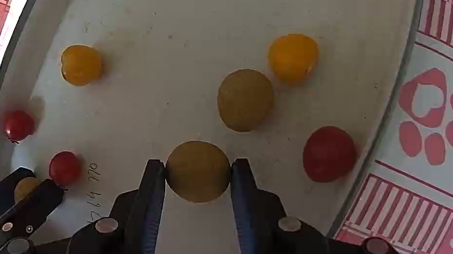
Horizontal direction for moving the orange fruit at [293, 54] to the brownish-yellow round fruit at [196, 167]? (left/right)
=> left
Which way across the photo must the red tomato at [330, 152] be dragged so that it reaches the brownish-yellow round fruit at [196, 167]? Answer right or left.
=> left
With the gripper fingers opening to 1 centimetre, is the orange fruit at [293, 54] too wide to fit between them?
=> yes
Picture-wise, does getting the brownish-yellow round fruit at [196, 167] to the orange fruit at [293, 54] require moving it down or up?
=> up
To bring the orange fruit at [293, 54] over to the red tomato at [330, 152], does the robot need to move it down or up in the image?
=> down
